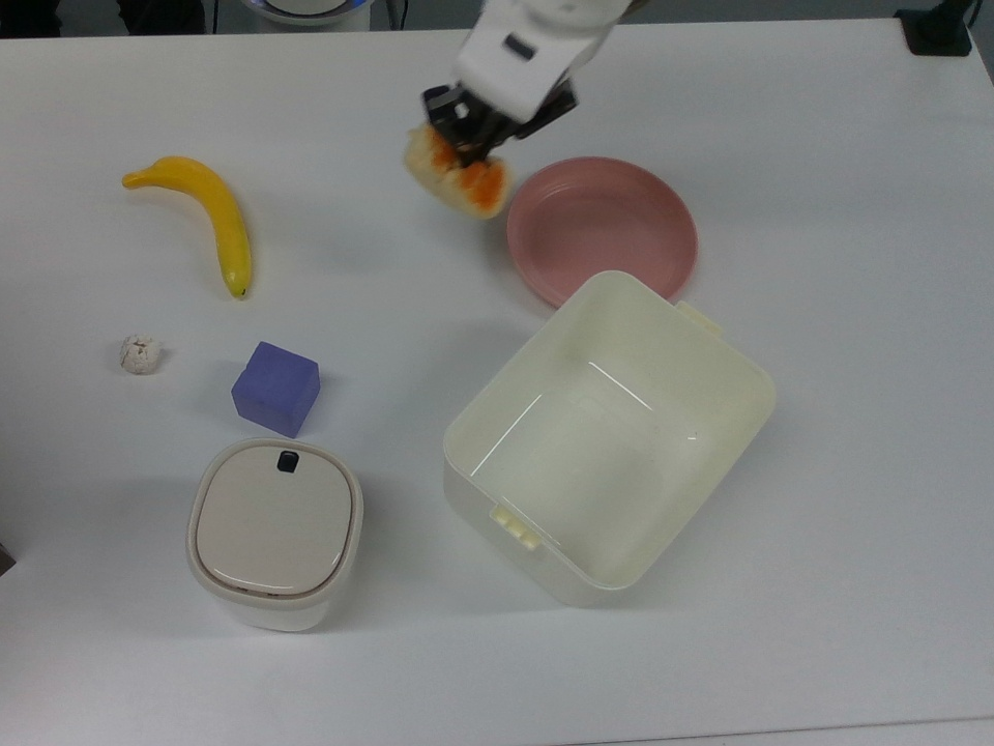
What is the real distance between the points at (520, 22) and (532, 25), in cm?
0.8
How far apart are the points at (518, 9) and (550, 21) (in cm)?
2.3
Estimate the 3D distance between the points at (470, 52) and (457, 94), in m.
0.115
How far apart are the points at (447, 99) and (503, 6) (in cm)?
12.2
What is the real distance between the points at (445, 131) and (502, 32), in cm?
15.0
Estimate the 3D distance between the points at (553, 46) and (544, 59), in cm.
1.1
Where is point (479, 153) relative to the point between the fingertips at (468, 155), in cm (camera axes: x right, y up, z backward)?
0.8, -0.2, 1.6
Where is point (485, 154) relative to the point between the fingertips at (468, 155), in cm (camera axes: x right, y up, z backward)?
1.2, -0.4, 2.0
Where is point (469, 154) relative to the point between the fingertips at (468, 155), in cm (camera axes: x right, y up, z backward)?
-0.2, -0.5, 2.6
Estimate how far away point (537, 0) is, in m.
0.582
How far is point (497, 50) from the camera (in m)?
0.598
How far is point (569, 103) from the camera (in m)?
0.746
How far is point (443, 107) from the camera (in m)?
0.724
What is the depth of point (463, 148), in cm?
79.0
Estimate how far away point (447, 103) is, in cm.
71.9
